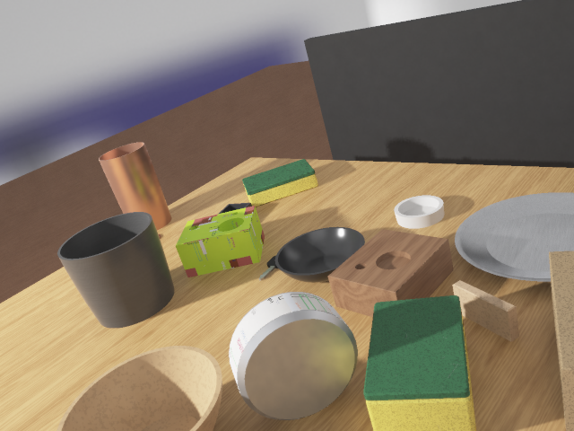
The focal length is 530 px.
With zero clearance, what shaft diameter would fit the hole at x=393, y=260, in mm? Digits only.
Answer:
30
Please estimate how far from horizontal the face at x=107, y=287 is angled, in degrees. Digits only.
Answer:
86
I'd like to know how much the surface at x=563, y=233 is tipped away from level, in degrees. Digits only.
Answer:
0
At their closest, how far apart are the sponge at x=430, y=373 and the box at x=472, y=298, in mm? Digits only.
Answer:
19
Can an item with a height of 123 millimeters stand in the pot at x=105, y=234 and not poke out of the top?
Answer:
No
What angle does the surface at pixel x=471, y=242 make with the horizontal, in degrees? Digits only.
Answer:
20
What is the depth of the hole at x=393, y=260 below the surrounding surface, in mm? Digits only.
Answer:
6
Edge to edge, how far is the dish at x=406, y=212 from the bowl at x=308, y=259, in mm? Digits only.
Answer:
58
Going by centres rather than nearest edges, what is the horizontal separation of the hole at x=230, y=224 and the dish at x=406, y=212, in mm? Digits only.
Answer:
209
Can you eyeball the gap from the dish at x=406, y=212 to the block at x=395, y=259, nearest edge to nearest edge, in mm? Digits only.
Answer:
59
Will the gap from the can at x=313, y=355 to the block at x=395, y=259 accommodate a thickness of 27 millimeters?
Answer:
Yes
